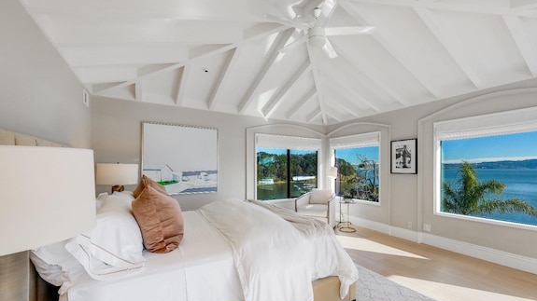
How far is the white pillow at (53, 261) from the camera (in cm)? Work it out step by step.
Edge pixels: (42, 246), (61, 286)
Real span: about 24.8 cm
Apparent span = sqrt((61 - 42)^2 + (286 - 246)^2) = 44 px
Focal length: about 240 px
Depth = focal length * real span / apparent span = 240 * 24.8 / 44 = 135.3 cm
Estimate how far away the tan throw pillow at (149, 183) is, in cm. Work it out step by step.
Edge pixels: (132, 195), (166, 192)
Real span: about 31.1 cm
Apparent span = sqrt((166 - 132)^2 + (195 - 192)^2) = 34 px
Depth = focal length * real span / apparent span = 240 * 31.1 / 34 = 219.5 cm
